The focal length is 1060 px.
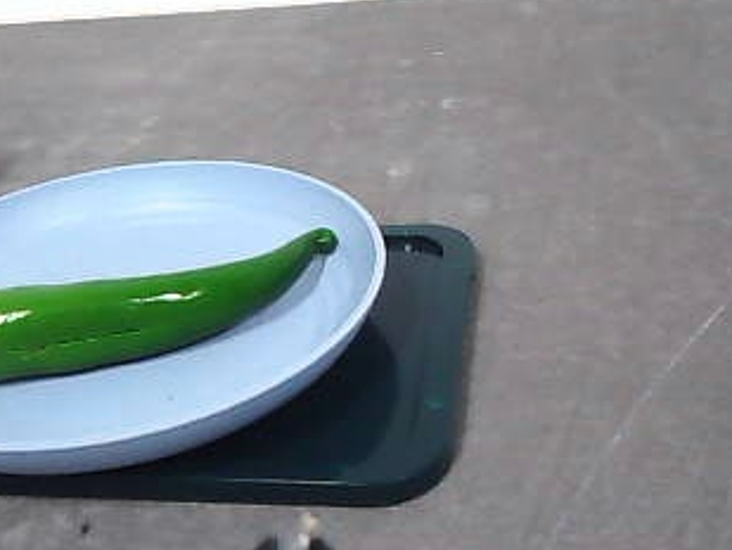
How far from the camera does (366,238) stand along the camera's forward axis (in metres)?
0.384

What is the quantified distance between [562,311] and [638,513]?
0.105 meters

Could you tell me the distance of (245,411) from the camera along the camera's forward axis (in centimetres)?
31.4

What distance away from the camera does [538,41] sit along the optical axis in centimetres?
62.7

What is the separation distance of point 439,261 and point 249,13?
0.373 meters

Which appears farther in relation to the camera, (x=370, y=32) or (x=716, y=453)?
(x=370, y=32)

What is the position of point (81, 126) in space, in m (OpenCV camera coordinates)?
(-0.158, -0.082, 0.591)

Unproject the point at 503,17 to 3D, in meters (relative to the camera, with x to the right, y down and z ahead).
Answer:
(0.082, -0.155, 0.670)

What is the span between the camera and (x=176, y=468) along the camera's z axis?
0.322 metres

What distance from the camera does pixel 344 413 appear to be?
1.118ft

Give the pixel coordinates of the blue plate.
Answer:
[110,425]

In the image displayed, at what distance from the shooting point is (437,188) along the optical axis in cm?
48.3

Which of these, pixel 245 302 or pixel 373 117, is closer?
pixel 245 302

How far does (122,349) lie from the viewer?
1.198 ft

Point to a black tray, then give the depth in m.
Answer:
[406,408], 0.342 m

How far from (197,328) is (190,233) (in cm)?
7.7

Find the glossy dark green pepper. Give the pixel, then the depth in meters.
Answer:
(93, 316), 0.360 meters

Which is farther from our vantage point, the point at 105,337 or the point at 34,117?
the point at 34,117

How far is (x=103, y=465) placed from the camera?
30.9 centimetres

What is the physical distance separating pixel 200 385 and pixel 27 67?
404 millimetres
